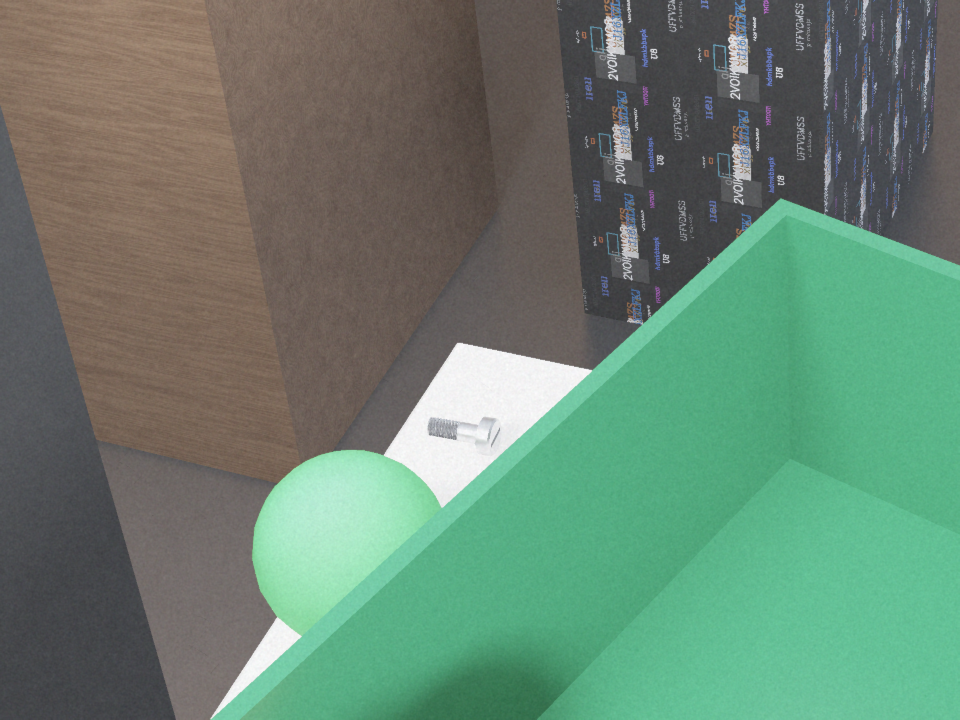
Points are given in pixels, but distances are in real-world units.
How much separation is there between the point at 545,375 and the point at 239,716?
0.31 meters

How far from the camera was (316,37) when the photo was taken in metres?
2.06

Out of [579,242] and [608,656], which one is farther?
[579,242]

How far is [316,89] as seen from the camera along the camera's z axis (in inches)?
81.91

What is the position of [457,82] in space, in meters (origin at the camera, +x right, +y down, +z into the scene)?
(-0.024, -0.293, 2.376)

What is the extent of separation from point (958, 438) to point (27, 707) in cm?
51.4

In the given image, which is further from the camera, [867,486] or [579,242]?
[579,242]

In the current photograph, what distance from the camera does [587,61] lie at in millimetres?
2174

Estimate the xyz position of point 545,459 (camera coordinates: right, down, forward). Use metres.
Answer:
(0.021, 0.032, 0.717)

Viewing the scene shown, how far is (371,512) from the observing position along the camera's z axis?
77.1 centimetres

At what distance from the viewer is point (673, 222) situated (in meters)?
2.26

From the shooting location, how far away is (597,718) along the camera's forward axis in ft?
2.54

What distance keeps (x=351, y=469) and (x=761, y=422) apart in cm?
15.7

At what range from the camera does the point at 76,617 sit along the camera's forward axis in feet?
3.69

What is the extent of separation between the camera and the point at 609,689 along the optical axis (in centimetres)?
78.3

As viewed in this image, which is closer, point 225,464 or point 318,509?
point 318,509
